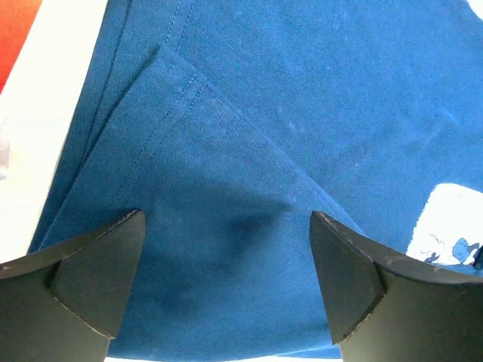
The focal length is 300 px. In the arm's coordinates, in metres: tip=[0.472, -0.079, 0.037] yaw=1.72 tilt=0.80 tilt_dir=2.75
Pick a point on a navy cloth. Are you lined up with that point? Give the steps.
Navy cloth: pixel (227, 115)
Spot straight below the gripper: (213, 209)
Gap right in the picture ≈ 0.006 m
Gap up in the picture ≈ 0.050 m
Picture right, in the arm's axes = (cos(yaw), sin(yaw)) = (cos(1.72), sin(1.72)) = (-0.149, 0.989)
Picture up, in the arm's axes = (-sin(yaw), cos(yaw)) = (-0.989, -0.149)
Move = gap right × picture right + gap up × picture up = 0.006 × (-0.149, 0.989) + 0.050 × (-0.989, -0.149) = (-0.050, -0.002) m
Goal = tip + move = (0.472, -0.079) + (-0.050, -0.002) = (0.422, -0.081) m
Length of the move = √((-0.050)² + (-0.002)²) = 0.050 m
Lined up (within 0.02 m)? 0.050 ≥ 0.02, so no
